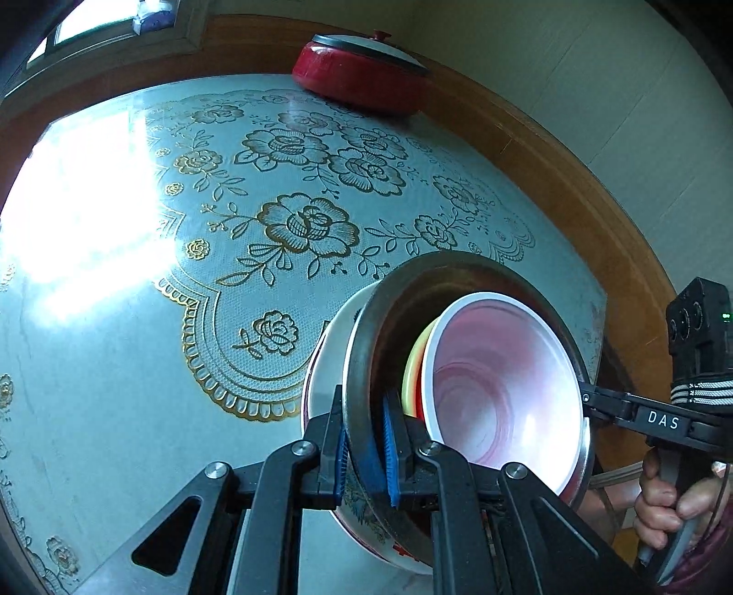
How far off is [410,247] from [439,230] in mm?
68

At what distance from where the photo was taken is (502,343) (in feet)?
0.54

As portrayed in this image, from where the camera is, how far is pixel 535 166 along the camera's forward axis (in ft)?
3.28

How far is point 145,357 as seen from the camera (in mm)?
147

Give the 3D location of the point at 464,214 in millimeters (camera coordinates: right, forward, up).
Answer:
(150, 386, 157)

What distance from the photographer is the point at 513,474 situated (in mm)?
65

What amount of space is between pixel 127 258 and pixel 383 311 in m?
0.22

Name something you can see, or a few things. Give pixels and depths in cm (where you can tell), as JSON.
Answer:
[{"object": "metal bowl", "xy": [361, 347], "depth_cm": 12.1}, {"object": "white-rimmed pink bowl", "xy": [495, 393], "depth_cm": 17.1}, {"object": "red lidded pot", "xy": [361, 73]}, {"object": "nested yellow bowl", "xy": [412, 366], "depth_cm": 12.5}, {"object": "table", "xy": [137, 366], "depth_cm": 14.1}]

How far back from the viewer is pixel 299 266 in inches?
9.14

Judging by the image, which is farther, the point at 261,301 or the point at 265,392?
the point at 261,301

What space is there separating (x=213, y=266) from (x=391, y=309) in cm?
15.4

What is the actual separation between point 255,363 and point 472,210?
39.2 cm

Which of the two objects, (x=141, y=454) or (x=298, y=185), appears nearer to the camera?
(x=141, y=454)

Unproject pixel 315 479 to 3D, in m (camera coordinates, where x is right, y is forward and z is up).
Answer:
(-0.014, 0.071, -0.046)

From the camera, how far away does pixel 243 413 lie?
159 mm

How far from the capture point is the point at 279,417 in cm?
16.6

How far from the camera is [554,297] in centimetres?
38.0

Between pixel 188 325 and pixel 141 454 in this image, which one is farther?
pixel 188 325
